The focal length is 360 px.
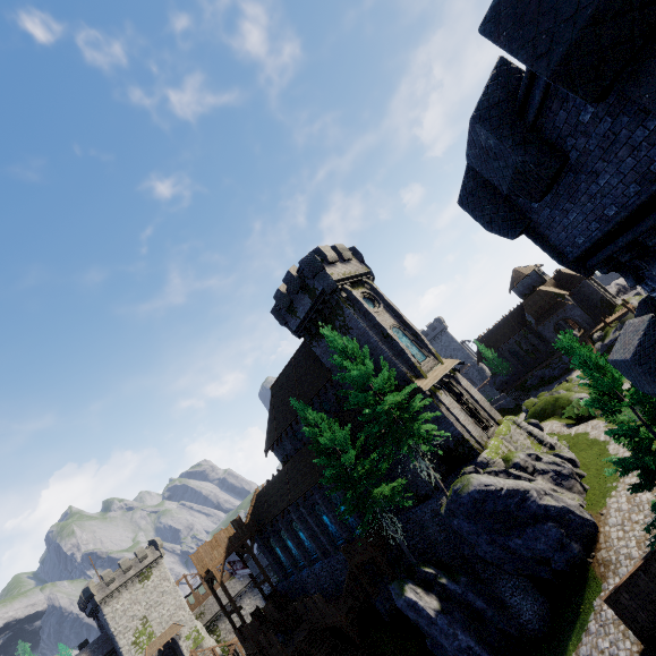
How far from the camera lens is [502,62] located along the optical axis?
21.7ft

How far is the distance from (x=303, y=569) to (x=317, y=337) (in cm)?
2486

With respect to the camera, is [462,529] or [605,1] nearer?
[605,1]

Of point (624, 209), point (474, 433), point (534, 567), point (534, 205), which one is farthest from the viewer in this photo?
point (474, 433)

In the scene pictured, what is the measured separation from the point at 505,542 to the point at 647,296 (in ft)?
50.3

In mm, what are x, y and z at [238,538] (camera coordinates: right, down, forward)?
(-9195, 21717, 37335)

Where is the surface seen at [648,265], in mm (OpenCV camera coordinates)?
(6337, -1229, 7184)

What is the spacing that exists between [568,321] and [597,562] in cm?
5380

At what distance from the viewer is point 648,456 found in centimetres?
1465

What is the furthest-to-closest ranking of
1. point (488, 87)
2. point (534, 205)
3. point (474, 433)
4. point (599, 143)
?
point (474, 433), point (534, 205), point (488, 87), point (599, 143)

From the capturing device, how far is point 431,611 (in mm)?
21233

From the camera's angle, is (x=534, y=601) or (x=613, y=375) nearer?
(x=613, y=375)

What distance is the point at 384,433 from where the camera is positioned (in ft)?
76.3

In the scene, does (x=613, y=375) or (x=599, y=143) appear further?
(x=613, y=375)

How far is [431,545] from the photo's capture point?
25.4 metres

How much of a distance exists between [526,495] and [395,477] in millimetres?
9039

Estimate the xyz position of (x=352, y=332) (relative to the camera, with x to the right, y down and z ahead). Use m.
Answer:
(2.06, 0.38, 29.71)

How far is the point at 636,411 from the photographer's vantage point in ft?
50.0

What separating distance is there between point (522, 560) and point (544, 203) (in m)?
20.9

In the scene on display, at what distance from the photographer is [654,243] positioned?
6.25 m

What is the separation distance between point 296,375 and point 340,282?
12291 mm

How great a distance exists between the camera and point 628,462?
14.7 m

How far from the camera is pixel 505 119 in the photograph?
21.3 ft
